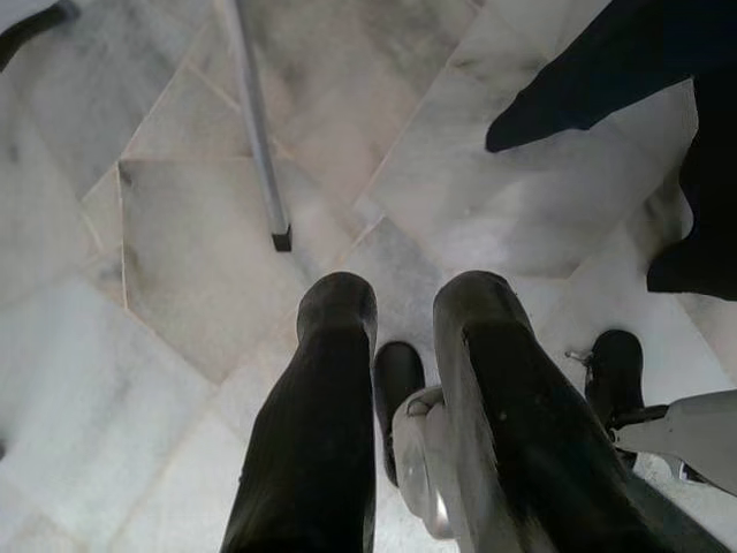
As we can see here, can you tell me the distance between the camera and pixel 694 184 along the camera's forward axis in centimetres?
60.9

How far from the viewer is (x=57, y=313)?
618 millimetres

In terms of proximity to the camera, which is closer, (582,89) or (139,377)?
(582,89)

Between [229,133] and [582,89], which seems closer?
[582,89]

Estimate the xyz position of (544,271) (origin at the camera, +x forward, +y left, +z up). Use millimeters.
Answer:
(624, -235, 15)

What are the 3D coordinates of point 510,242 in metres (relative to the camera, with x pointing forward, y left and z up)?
(0.624, -0.190, 0.054)

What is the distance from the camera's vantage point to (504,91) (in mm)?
621

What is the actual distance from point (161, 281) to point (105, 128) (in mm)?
222

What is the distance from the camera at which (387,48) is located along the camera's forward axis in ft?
2.029

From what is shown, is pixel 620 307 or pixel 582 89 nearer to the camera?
pixel 582 89

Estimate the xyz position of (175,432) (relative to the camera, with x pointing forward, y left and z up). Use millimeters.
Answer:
(619, 265, -204)

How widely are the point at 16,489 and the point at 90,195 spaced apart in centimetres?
41.0

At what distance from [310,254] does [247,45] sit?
0.283 meters

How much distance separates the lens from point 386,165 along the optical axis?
2.035 ft

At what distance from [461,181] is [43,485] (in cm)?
70.2

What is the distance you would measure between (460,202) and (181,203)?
37.7 centimetres

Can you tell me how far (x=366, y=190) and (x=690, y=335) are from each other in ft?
1.586

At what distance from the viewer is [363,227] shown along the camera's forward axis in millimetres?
620

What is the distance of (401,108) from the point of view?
2.033ft

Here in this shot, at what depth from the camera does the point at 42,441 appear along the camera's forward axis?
2.030 ft

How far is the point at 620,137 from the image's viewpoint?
2.043 feet
